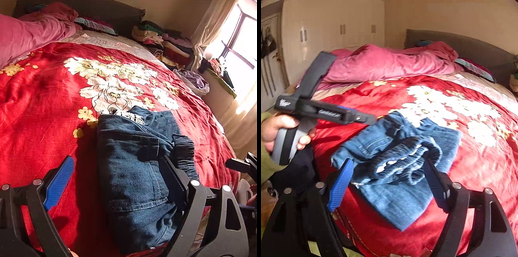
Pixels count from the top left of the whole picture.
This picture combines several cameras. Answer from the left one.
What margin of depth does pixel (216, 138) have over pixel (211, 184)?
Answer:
13.3 cm
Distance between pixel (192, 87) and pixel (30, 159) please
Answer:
165.9 cm
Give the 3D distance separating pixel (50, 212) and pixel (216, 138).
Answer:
49.0 cm
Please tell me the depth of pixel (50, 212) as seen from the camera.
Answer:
9.8 cm
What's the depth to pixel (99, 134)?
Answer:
17.0 cm
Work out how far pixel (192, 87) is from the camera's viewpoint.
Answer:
136.5 cm
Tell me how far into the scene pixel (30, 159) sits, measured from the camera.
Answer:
12.1 cm
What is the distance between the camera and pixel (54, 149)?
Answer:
14.8 cm
